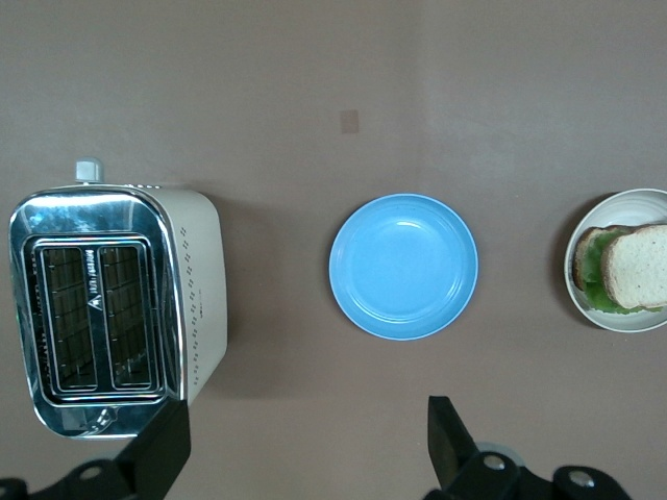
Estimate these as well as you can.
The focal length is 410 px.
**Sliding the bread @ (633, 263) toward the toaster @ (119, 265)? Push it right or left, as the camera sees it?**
left

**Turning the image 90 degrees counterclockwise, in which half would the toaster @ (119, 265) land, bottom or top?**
bottom

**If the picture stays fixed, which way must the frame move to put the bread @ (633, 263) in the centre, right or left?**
right

